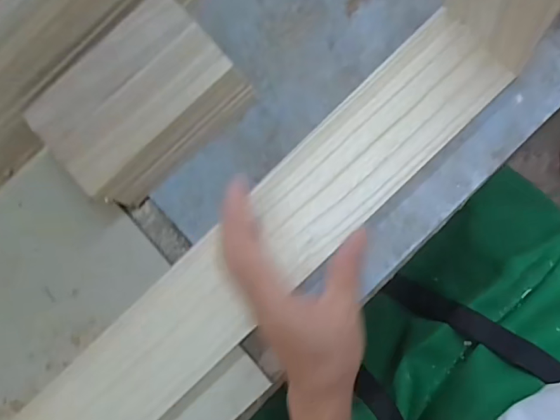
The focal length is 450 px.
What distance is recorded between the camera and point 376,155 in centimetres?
38.3

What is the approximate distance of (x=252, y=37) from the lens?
437mm

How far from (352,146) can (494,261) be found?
0.189 m

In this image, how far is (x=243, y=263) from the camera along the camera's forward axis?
0.939ft

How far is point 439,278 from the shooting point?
45.5 cm

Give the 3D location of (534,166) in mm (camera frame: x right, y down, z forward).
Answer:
(589, -101, 972)

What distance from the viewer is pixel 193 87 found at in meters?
0.379

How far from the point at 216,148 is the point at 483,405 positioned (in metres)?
0.326

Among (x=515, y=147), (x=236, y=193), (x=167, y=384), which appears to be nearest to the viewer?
(x=236, y=193)

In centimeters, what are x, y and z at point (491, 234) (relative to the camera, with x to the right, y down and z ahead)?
(22.0, 2.5, 43.7)

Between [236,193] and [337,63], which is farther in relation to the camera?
[337,63]

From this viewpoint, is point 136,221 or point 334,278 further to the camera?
point 136,221

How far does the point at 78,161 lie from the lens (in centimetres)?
37.9

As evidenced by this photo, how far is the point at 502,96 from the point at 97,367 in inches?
16.67

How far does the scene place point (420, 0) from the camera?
0.406m

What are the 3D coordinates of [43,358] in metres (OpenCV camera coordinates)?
(-0.207, 0.136, 0.433)

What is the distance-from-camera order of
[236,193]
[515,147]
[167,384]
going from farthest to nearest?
[167,384] > [515,147] > [236,193]

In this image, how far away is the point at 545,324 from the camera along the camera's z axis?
37.2cm

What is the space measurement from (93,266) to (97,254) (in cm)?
1.1

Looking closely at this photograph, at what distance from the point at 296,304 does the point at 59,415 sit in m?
0.270

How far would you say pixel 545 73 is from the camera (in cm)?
36.5

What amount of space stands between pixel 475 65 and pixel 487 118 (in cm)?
4.4
